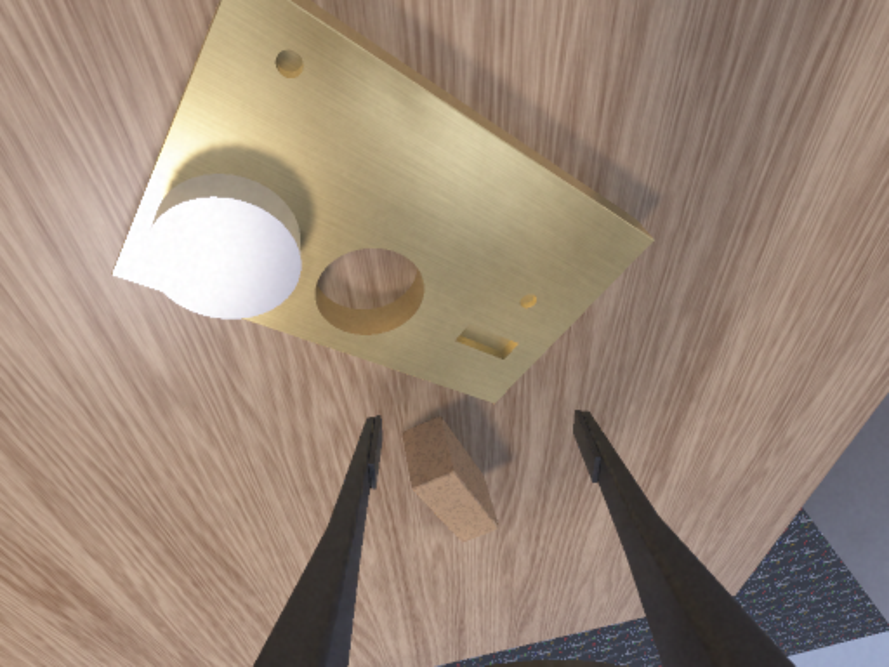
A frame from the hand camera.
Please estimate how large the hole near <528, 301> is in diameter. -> 0.8 cm.
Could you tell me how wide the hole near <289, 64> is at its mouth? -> 0.8 cm.
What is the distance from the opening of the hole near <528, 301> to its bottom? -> 0.3 cm.
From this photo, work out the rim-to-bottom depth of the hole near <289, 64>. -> 0.6 cm.
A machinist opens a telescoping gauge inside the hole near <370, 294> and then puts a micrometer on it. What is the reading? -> 4.7 cm.
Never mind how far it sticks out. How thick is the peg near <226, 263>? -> 5.1 cm.
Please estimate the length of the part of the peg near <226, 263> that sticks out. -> 1.7 cm.
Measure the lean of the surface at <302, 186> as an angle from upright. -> 90 degrees.
